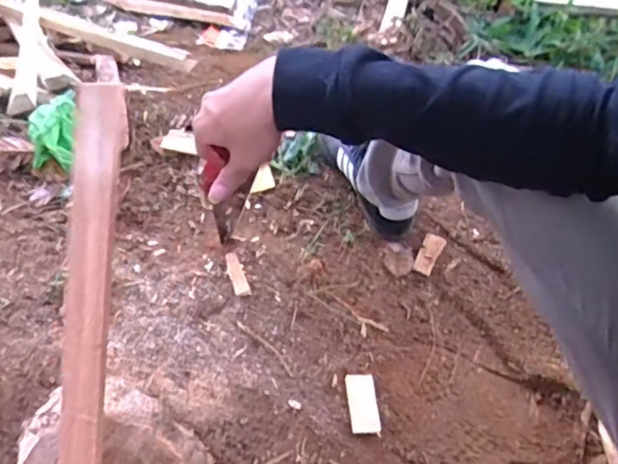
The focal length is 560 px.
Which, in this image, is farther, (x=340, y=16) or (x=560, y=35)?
(x=340, y=16)

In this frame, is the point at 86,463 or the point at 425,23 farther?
the point at 425,23

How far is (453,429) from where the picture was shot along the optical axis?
755 mm

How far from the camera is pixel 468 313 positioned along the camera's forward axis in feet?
2.844

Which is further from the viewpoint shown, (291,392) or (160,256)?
(160,256)

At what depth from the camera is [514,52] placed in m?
1.196

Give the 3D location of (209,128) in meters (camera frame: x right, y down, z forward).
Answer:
(-0.081, -0.084, 0.458)

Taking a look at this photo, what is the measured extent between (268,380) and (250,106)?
0.432m

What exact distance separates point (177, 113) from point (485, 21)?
0.719 meters

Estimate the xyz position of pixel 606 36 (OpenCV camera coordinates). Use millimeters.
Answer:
(632, -414, 1188)

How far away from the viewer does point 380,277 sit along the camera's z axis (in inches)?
34.77

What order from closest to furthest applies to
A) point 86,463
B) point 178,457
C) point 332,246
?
1. point 86,463
2. point 178,457
3. point 332,246

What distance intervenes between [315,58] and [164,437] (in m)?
0.398

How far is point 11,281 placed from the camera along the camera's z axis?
0.804m

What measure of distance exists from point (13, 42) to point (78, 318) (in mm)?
1042

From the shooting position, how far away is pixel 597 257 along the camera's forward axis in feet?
1.556

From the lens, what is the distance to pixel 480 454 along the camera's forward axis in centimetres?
74.0

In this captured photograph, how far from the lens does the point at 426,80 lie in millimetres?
398

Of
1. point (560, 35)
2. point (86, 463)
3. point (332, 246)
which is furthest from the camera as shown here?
point (560, 35)

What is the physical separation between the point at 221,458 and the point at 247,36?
1058 mm

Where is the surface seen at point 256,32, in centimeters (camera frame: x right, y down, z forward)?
(-13.4, -51.0, 143.1)

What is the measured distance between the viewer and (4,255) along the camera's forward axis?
2.756 ft

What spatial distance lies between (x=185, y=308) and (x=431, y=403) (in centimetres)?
36.5
